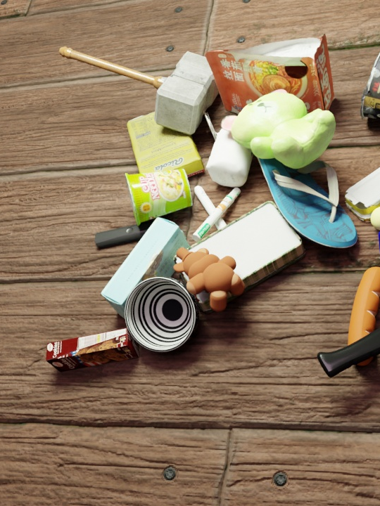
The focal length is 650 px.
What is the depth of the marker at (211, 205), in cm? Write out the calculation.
Edges: (196, 185), (222, 228)
Actual size parallel to the image plane ≈ 9.2 cm
Size in pixels = √((222 - 196)² + (228 - 185)²) = 50 px
Depth = focal length × actual size / size in pixels = 650 × 9.2 / 50 = 119.6 cm
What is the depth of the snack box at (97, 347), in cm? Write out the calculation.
Edges: (46, 359), (133, 342)
Actual size parallel to the image plane ≈ 14.7 cm
Size in pixels = √((133 - 46)² + (359 - 342)²) = 89 px
Depth = focal length × actual size / size in pixels = 650 × 14.7 / 89 = 107.4 cm
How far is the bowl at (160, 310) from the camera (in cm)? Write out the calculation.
Edges: (160, 277), (160, 352)
Actual size parallel to the image plane ≈ 12.4 cm
Size in pixels = 352 - 277 = 75 px
Depth = focal length × actual size / size in pixels = 650 × 12.4 / 75 = 107.5 cm
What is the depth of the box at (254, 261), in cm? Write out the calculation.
Edges: (194, 297), (298, 235)
Actual size parallel to the image plane ≈ 20.7 cm
Size in pixels = √((298 - 194)² + (297 - 235)²) = 121 px
Depth = focal length × actual size / size in pixels = 650 × 20.7 / 121 = 111.2 cm
